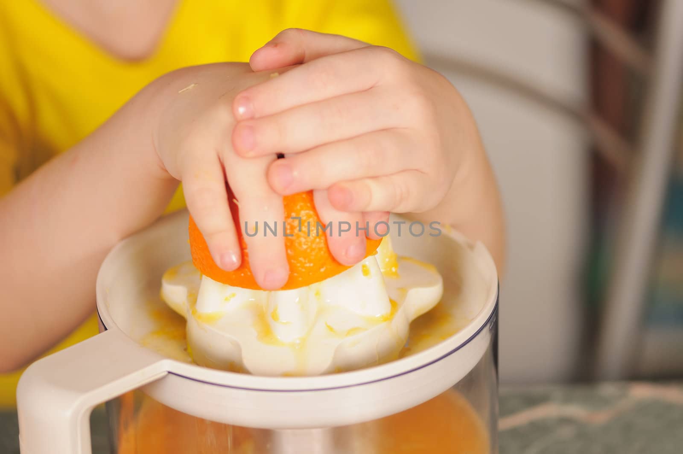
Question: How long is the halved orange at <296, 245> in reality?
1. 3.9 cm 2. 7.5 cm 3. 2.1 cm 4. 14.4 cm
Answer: 2.

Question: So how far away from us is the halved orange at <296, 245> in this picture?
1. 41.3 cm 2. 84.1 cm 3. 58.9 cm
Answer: 1.

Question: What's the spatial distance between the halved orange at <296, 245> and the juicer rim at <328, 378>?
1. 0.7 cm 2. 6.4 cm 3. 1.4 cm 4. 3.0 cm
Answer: 2.

